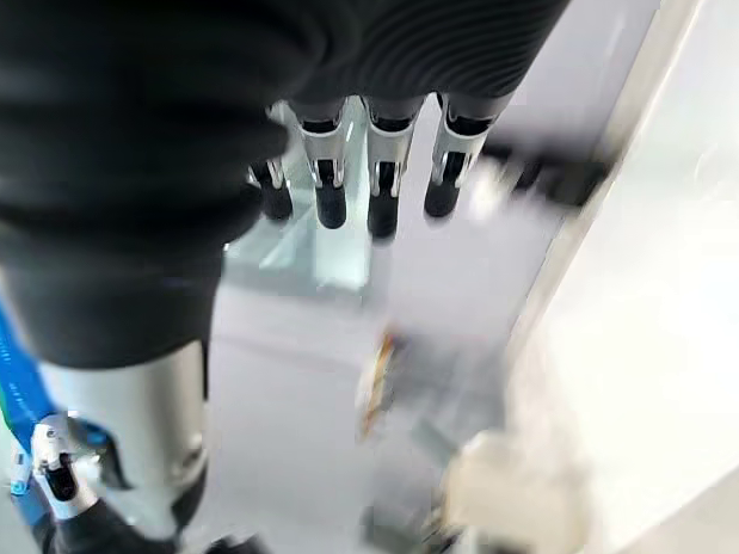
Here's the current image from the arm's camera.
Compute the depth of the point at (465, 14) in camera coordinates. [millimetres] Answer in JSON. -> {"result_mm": 68}
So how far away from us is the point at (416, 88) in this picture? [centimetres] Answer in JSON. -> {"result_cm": 8.0}
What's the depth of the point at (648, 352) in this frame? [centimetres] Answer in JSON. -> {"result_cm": 33.7}
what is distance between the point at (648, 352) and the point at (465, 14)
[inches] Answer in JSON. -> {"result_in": 14.5}
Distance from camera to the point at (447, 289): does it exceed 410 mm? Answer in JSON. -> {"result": true}
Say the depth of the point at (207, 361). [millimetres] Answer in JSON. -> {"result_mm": 121}
